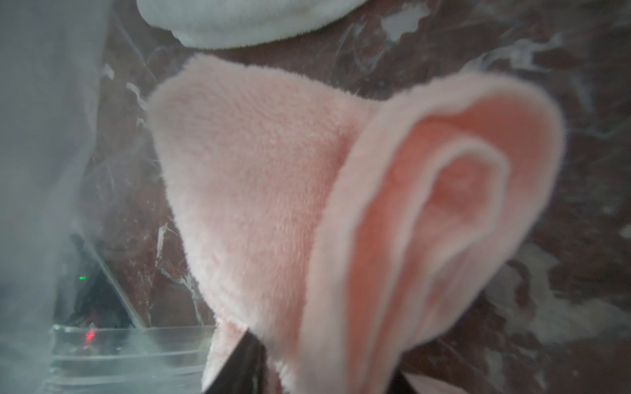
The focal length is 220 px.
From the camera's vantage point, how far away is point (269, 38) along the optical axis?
144mm

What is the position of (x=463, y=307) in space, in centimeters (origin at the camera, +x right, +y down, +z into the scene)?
(7.3, 4.8, 10.5)

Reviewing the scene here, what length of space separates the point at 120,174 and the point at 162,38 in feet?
0.528

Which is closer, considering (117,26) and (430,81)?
(430,81)

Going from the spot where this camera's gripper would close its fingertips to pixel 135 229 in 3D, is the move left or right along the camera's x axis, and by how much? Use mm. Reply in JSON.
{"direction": "left", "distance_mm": 208}

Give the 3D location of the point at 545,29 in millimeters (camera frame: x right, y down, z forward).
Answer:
(92, -61, 86)

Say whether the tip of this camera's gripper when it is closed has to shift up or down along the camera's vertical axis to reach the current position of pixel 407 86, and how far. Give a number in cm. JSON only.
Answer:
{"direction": "up", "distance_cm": 10.3}

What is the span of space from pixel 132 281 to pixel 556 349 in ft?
1.234

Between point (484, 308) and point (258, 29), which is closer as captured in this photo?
point (484, 308)

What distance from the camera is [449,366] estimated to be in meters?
0.111

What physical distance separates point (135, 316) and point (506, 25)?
16.02 inches

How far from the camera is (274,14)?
129 millimetres

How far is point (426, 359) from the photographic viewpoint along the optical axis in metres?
0.116

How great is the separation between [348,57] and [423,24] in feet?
0.124

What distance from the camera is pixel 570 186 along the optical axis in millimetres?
86

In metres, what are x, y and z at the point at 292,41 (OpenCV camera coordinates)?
(-0.011, -0.093, 0.141)

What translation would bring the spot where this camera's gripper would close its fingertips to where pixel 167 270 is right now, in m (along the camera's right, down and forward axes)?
(-0.151, 0.020, 0.138)

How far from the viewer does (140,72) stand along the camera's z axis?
23.6cm

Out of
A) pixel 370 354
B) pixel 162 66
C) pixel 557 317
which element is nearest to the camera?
pixel 370 354

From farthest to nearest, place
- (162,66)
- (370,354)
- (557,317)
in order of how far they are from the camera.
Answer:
1. (162,66)
2. (557,317)
3. (370,354)

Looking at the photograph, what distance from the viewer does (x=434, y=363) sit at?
0.114 m

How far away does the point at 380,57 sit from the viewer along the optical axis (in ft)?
0.383

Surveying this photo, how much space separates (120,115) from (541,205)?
14.90 inches

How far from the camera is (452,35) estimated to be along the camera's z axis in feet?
0.332

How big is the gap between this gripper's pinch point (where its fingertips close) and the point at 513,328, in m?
0.090

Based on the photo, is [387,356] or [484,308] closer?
[387,356]
